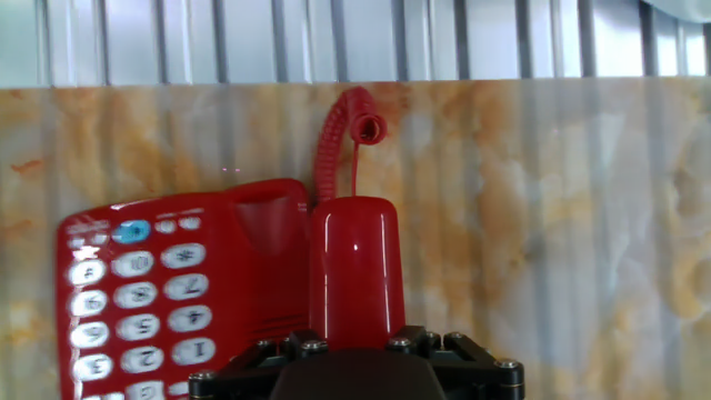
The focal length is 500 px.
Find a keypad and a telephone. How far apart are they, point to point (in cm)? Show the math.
Keypad: pixel (186, 287), depth ≈ 29.9 cm
Telephone: pixel (183, 265), depth ≈ 30.2 cm
Offset in the image plane ≈ 1.3 cm
Depth offset = 30.2 - 29.9 = 0.3 cm
Total distance = sqrt(offset in the image plane^2 + depth offset^2) = sqrt(1.3^2 + 0.3^2) = 1.3 cm
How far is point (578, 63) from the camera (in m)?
0.330
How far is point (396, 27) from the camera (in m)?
0.334
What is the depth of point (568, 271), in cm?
32.9
